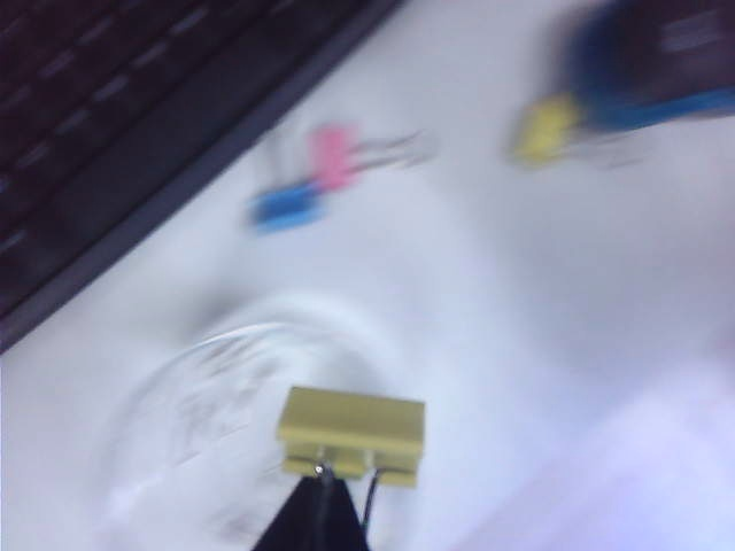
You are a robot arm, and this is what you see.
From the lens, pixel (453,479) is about 227 mm away.
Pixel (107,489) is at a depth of 220 mm.
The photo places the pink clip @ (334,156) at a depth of 221 mm.
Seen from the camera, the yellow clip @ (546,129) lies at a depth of 223 mm.
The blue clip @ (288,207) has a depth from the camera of 216 mm.
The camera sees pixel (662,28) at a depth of 192 mm.
